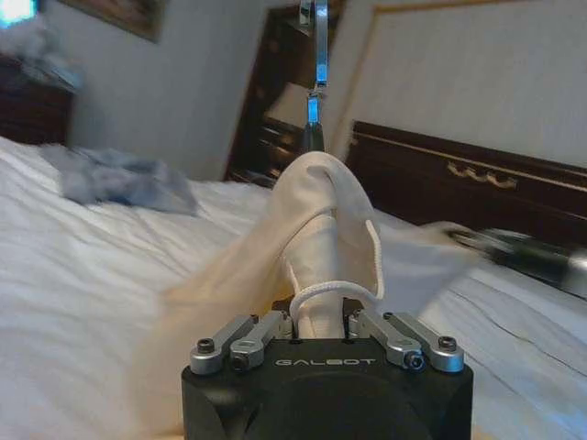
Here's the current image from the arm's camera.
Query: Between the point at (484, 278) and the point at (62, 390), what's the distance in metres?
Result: 1.39
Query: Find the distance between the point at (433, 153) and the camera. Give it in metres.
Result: 2.07
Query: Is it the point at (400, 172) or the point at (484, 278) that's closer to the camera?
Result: point at (484, 278)
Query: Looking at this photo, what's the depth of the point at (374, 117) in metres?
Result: 2.48
